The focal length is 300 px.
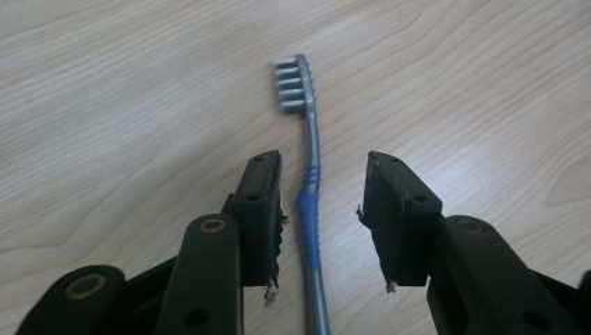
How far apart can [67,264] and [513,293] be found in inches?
6.74

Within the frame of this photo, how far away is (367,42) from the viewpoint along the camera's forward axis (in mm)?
164

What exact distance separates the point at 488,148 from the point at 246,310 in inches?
6.19

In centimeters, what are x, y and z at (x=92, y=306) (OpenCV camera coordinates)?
(-3.5, 2.4, 5.2)

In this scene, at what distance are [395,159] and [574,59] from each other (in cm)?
16.8

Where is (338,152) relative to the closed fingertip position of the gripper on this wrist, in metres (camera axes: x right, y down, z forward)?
(0.012, -0.014, 0.046)

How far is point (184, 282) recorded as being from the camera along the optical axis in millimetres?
56

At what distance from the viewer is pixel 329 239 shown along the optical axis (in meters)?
0.156

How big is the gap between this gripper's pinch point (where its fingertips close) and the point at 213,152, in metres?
0.065

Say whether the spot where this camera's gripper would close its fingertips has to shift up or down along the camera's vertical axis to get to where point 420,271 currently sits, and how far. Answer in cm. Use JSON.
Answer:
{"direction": "down", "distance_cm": 2.1}

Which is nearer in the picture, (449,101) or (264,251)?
(264,251)

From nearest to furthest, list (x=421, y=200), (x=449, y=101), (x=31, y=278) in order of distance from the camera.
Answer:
(x=421, y=200) → (x=31, y=278) → (x=449, y=101)

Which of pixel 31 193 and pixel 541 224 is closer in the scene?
pixel 31 193

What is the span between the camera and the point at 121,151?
14.6 cm

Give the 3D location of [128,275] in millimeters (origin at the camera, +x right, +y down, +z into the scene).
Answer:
(-79, 52, 143)

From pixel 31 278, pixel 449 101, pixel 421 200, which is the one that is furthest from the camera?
pixel 449 101

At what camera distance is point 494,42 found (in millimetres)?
172

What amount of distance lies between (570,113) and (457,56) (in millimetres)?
77

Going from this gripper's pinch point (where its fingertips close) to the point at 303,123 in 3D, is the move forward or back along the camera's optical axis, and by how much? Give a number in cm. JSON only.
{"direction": "forward", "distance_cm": 4.5}

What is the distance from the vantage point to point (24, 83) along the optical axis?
0.468ft

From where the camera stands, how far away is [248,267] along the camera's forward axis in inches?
3.09

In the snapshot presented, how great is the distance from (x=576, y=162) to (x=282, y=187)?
0.172 meters

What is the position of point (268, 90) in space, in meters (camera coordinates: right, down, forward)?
(-0.013, -0.040, 0.156)

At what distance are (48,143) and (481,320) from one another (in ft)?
0.587

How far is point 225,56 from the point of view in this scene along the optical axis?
0.154 meters

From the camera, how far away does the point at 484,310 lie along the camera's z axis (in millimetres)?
50

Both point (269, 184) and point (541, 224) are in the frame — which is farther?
point (541, 224)
